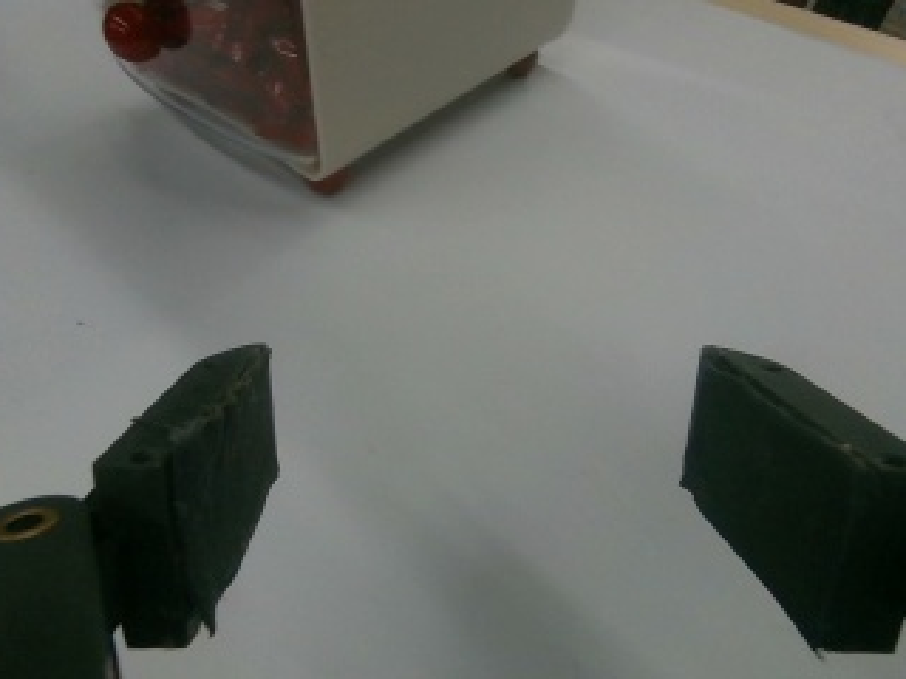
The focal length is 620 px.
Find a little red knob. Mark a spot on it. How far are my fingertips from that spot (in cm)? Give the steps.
Where the fingertips would meet: at (472, 375), depth ~ 11.2 cm
Little red knob: at (140, 49), depth ~ 19.2 cm
Forward = object depth - fingertip depth = 19.2 - 11.2 = 8.0 cm
Right of the fingertips ~ -9.8 cm
Down from the fingertips ~ -9.8 cm
Straight-line distance = sqrt(forward**2 + right**2 + down**2) = sqrt(8.0**2 + (-9.8)**2 + (-9.8)**2) = 16.0 cm
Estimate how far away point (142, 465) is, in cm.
6.5
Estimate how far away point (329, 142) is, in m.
0.199
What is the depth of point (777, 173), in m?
0.244
